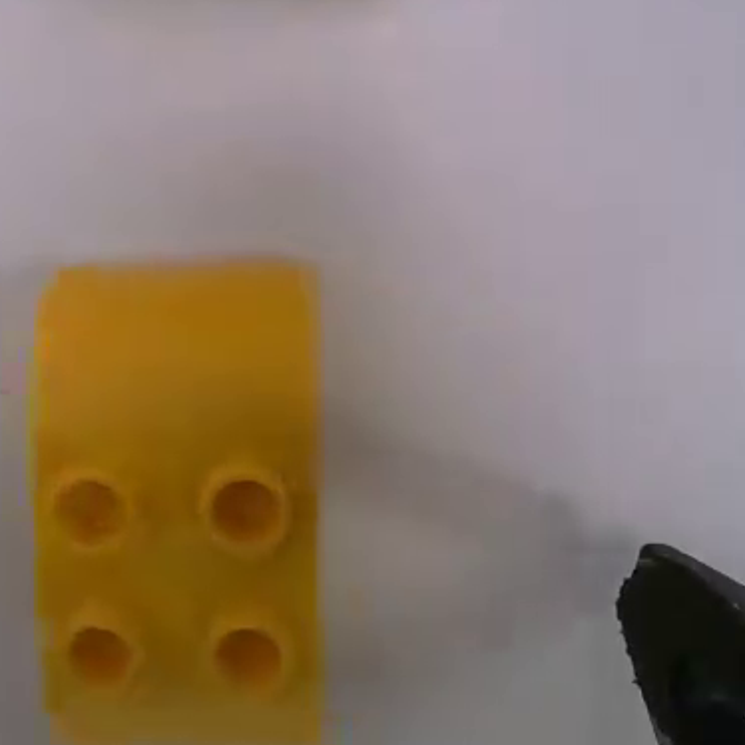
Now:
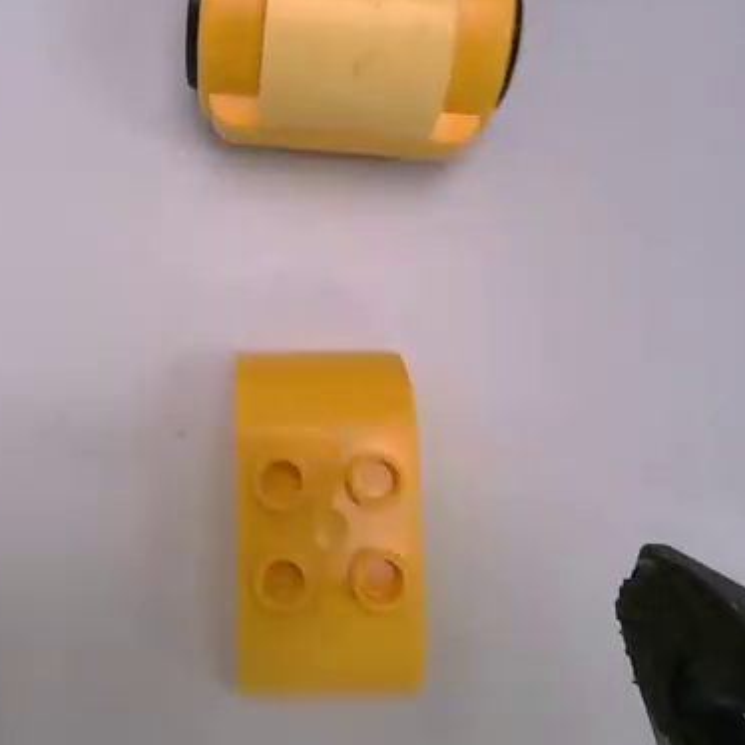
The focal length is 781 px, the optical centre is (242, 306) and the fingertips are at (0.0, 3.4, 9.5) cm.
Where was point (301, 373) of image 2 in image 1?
[145, 315]
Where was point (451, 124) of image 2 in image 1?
out of view
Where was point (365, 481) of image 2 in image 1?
[230, 498]
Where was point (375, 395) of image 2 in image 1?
[251, 356]
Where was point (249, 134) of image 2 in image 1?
out of view
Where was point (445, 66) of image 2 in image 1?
out of view
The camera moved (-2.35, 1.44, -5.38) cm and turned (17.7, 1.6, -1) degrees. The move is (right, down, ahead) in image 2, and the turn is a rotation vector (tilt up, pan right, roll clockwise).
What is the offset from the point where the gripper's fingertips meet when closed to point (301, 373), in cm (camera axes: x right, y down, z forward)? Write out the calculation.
Same point in image 1: (145, 315)
Lens distortion: small
Corrected for the turn = (145, 315) rotated by (-17.7, -1.6, 1) degrees = (114, 564)
Parallax in y = 564 - 373 = 191 px
Pixels from centre = 564 - 306 = 258 px
Depth = (focal length * move down - pixels from centre * move ahead) / parallax = (781 * 1.44 - 258 * (-5.38)) / 191 = (1124.64 - (-1388.04)) / 191 = 2512.68 / 191 = 13.2 cm
Right of the camera = (x - centre x) * depth / focal length = (301 - 242) * 13.2 / 781 = 1.0 cm
Down from the camera = (y - centre y) * depth / focal length = (373 - 306) * 13.2 / 781 = 1.1 cm
From the fingertips = (right, down, depth) - fingertips = (1.0, 1.1, 13.2) - (0.0, 3.4, 9.5) = (1.0, -2.3, 3.7) cm
Is that point where the fingertips would close? no
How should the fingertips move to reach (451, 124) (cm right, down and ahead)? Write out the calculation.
Same point in image 1: out of view, so can't triangulate
Depth by eye ≈ 14.0 cm
Right of the camera = (x - centre x) * depth / focal length = (451 - 242) * 14.0 / 781 = 3.7 cm
Down from the camera = (y - centre y) * depth / focal length = (124 - 306) * 14.0 / 781 = -3.3 cm
From the fingertips = (right, down, depth) - fingertips = (3.7, -3.3, 14.0) - (0.0, 3.4, 9.5) = (3.7, -6.7, 4.5) cm
Is that point where the fingertips would close? no
